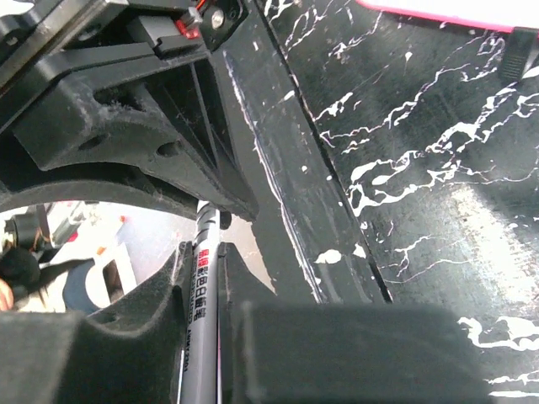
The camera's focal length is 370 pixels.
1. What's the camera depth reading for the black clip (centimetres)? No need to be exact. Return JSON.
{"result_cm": 20}
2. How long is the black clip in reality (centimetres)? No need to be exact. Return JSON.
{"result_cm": 3}
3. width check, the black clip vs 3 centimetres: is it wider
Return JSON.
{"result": false}
